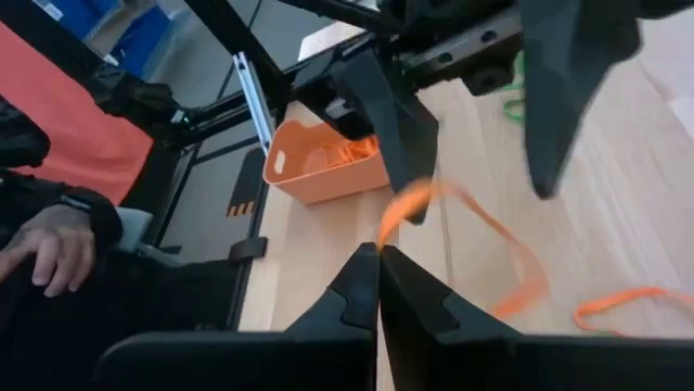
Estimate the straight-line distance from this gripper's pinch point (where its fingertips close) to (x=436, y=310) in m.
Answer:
0.044

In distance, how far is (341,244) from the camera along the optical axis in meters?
0.365

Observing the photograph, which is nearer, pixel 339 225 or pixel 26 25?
pixel 339 225

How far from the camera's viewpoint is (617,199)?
0.858ft

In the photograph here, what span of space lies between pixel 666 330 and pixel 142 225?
839 mm

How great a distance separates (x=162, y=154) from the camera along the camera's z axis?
226.9 centimetres

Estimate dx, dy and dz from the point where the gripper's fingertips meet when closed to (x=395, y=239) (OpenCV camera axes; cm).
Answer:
(3.4, 2.2, 22.8)

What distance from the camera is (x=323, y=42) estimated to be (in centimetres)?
61.2

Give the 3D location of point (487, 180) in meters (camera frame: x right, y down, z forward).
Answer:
(0.128, -0.015, 0.323)

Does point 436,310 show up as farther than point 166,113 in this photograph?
No

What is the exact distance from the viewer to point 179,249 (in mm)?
1891

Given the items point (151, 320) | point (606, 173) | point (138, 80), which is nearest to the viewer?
point (606, 173)

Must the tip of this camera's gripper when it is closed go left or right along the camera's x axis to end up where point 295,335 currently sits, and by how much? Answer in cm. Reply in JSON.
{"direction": "left", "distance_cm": 1.6}

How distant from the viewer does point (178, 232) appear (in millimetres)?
1976

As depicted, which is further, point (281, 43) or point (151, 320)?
point (281, 43)

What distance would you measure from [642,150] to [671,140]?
0.063 feet

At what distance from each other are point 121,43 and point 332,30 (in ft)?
11.102

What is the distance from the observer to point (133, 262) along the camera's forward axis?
835mm

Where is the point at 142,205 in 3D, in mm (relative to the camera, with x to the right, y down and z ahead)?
(-1186, 49, 2019)

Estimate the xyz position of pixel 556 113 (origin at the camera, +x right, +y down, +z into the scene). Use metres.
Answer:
(0.064, -0.026, 0.107)

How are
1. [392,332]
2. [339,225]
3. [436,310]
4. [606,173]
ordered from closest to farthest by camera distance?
[436,310] < [392,332] < [606,173] < [339,225]

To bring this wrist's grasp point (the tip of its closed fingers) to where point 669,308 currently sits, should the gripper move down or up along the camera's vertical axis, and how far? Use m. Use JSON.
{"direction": "down", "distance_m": 0.050}

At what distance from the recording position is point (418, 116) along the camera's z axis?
0.170 meters

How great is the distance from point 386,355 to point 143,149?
7.545 ft

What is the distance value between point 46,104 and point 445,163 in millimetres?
2092

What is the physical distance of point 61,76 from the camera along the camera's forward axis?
5.891ft

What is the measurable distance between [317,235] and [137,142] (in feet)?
7.088
